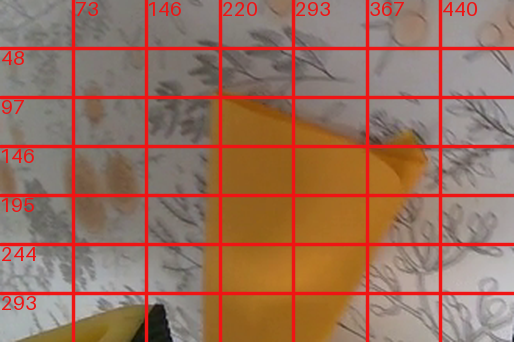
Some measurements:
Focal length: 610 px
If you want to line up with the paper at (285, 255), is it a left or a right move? left
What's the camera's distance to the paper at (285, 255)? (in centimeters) 20 centimeters
